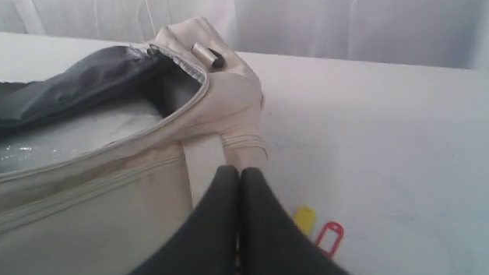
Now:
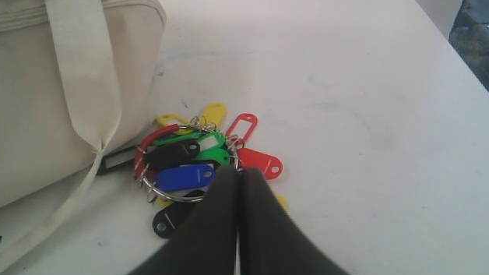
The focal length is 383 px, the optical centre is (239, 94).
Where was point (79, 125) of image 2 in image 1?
hidden
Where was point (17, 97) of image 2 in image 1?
[161, 223]
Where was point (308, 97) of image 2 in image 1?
[391, 205]
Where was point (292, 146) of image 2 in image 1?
[374, 262]
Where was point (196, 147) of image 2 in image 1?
hidden
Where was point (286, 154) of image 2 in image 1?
[369, 270]
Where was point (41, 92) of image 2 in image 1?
[177, 217]
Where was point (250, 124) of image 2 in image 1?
[336, 235]
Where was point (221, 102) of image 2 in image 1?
[310, 203]
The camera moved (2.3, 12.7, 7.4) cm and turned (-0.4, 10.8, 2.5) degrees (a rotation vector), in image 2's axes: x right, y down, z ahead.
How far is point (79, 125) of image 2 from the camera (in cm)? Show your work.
Same point in image 1: hidden, so can't triangulate
Depth: about 30.7 cm
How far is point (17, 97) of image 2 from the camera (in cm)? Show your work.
Same point in image 1: (161, 223)
Lens distortion: small
With the camera's turn undone = (161, 223) rotated by (0.4, -10.8, -2.5) degrees = (88, 232)
Disparity in y = 232 - 97 = 135 px
Pixels from centre = 232 - 94 = 138 px
Depth = (focal length * move down - pixels from centre * move ahead) / disparity = (383 * 12.7 - 138 * 7.4) / 135 = (4864.1 - 1021.2) / 135 = 3842.9 / 135 = 28.5 cm
